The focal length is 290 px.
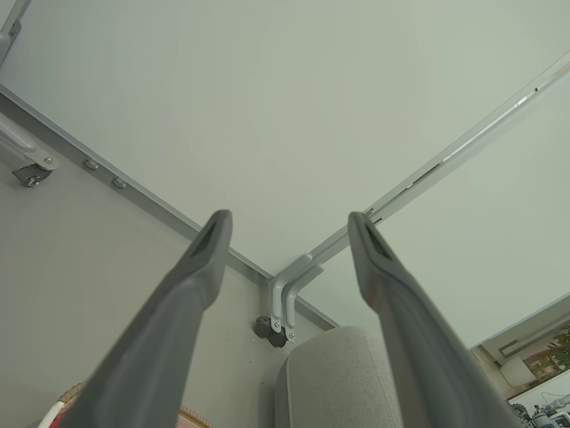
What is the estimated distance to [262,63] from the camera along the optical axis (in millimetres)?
659

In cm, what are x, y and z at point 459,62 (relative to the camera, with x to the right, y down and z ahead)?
(43.1, -37.5, 69.7)

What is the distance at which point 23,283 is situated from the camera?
20.03 inches

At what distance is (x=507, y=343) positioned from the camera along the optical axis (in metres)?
4.15

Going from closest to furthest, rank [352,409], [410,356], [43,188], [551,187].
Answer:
[410,356], [352,409], [43,188], [551,187]

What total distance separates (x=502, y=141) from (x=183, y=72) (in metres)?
0.89

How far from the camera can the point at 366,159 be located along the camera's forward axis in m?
0.82

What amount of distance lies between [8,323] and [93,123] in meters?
0.47

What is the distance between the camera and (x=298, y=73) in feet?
2.23

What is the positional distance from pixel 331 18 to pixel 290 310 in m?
0.85

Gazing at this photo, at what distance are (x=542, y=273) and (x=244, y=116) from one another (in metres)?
1.31

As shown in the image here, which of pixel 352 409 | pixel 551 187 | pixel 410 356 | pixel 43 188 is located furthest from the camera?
pixel 551 187

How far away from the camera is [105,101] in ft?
2.19

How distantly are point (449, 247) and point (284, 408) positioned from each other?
0.76 meters

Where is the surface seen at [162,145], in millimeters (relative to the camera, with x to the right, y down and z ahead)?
(-315, -178, 742)

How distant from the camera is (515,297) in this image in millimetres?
1216

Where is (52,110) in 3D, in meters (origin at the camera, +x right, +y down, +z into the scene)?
(-0.559, -0.249, 0.666)

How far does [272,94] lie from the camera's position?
2.301ft

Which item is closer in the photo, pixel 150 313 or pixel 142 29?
pixel 150 313

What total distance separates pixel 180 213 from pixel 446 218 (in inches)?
33.51

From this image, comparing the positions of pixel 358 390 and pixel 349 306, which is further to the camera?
pixel 349 306

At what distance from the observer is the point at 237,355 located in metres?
0.79

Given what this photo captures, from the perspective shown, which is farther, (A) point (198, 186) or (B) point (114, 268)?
(A) point (198, 186)
